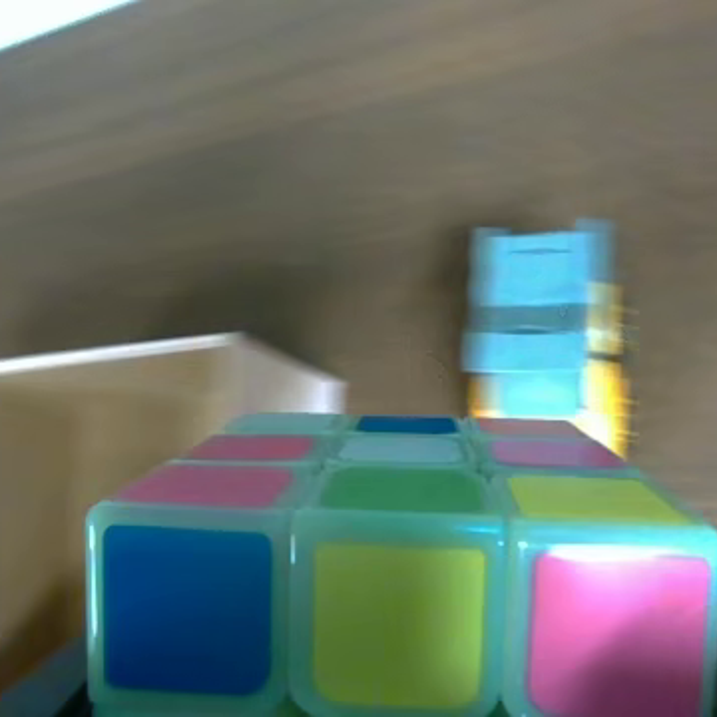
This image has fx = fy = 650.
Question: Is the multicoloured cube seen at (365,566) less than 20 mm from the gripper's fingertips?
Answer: nope

